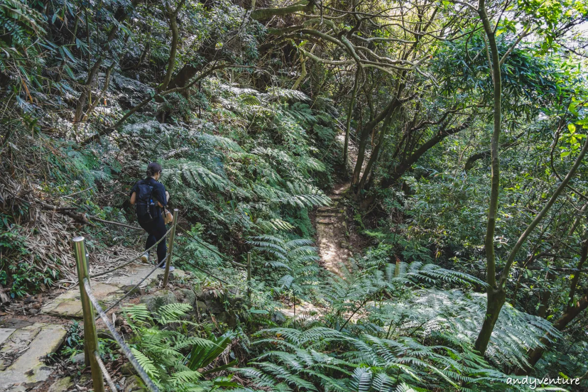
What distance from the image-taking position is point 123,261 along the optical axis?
4.02m

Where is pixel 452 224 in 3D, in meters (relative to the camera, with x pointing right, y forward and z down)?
(3.80, 7.39, 0.69)

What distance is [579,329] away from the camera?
19.4 ft

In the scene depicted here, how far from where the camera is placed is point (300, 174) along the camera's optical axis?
8.80 metres

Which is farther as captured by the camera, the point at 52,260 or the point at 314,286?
the point at 314,286

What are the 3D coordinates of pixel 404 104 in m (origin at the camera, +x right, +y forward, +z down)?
(3.41, 9.53, -2.83)

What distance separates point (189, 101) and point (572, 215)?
25.7 feet

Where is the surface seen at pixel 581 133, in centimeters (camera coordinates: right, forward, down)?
(403, 431, -88)

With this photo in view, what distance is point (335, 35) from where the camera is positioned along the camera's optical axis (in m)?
8.91

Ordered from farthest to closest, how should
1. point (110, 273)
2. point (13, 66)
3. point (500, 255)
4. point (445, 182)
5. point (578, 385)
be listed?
point (445, 182), point (500, 255), point (578, 385), point (110, 273), point (13, 66)

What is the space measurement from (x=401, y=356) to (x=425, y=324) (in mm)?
769

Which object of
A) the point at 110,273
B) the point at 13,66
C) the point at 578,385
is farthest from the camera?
the point at 578,385

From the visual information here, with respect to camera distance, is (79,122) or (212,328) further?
(79,122)

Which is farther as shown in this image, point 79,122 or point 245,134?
point 245,134

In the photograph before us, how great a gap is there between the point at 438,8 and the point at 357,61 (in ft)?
7.47

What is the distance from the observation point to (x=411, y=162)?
1128 centimetres

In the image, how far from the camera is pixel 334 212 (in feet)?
35.5

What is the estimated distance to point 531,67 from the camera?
4809 mm

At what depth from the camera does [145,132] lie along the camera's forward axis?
221 inches

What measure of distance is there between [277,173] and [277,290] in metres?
4.63

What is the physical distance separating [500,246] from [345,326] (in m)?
4.31

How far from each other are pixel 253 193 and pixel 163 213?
2.98 metres

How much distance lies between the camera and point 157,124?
5629 millimetres
